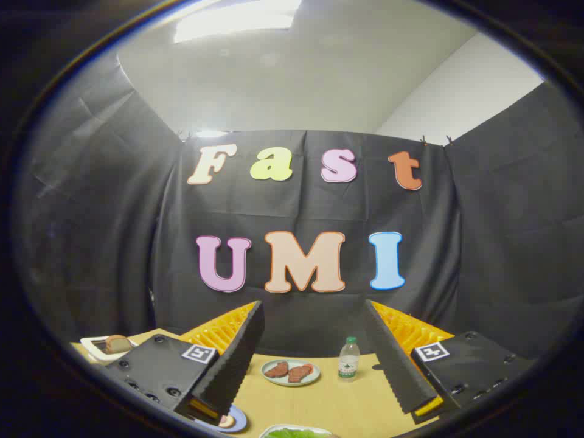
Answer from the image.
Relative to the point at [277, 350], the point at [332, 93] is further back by 42.0 inches.
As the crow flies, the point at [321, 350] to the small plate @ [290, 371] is 11.2 inches.
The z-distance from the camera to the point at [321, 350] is 28.3 inches.
